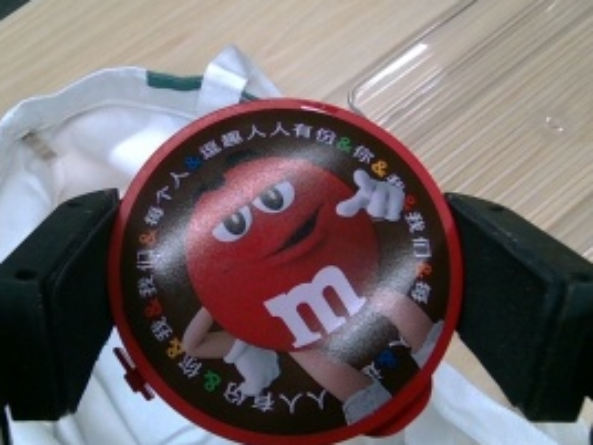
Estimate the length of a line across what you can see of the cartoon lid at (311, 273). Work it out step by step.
Real size ≈ 5.9 cm
Opposite edges: (111, 273), (461, 273)
Apparent size = 461 - 111 = 350 px
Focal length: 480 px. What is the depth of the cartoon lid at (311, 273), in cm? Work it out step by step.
Distance from the camera = focal length × real size / apparent size = 480 × 5.9 / 350 = 8.1 cm
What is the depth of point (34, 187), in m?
0.290
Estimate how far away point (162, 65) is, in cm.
36.7
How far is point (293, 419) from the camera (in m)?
0.075
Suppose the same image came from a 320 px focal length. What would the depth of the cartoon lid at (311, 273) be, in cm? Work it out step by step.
Distance from the camera = focal length × real size / apparent size = 320 × 5.9 / 350 = 5.4 cm
